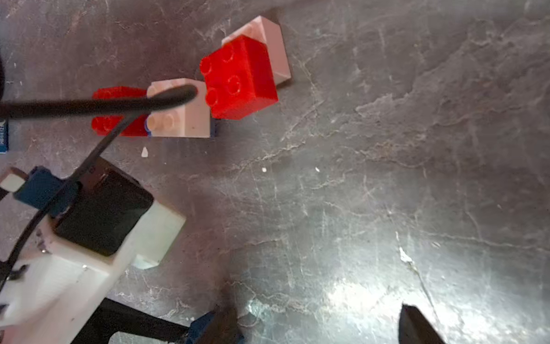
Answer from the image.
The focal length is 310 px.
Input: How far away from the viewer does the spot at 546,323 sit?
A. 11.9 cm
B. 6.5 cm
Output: A. 11.9 cm
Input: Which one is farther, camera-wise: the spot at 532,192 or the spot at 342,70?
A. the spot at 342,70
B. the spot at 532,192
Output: A. the spot at 342,70
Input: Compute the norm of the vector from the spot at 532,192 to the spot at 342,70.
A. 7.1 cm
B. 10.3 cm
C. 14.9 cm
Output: B. 10.3 cm
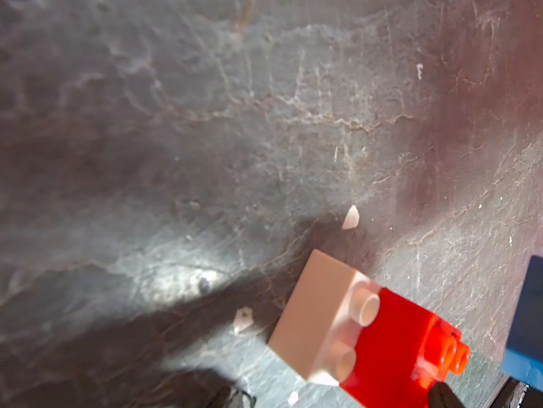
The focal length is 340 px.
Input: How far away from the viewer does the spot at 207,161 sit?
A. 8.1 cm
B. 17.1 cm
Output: A. 8.1 cm
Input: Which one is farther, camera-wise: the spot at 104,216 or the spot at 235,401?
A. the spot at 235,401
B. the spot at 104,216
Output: A. the spot at 235,401
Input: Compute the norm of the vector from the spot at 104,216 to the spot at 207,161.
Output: 2.3 cm
